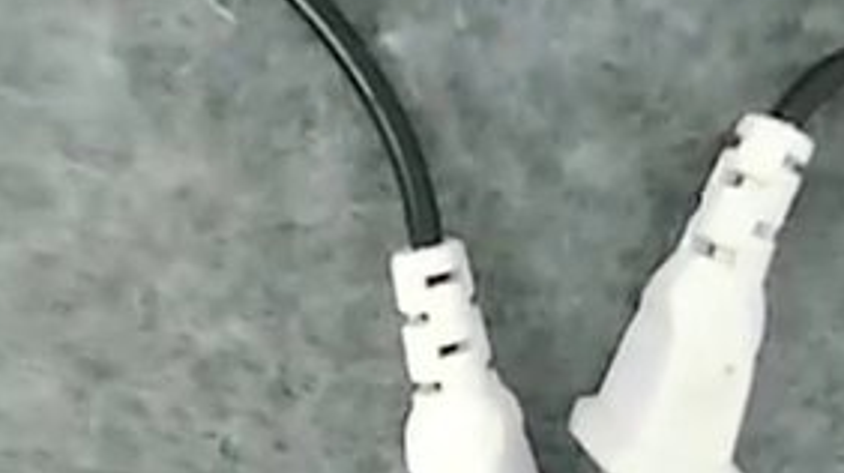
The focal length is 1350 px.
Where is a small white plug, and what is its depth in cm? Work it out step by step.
Position in the image: (468, 453)
Edges: (409, 422), (508, 387)
Size in pixels = √((508 - 409)² + (422 - 387)²) = 105 px
Real size ≈ 1.1 cm
Distance from the camera = focal length × real size / size in pixels = 1350 × 1.1 / 105 = 14.1 cm
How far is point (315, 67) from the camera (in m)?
0.138
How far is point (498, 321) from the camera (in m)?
0.149
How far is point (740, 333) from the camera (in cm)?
14.1
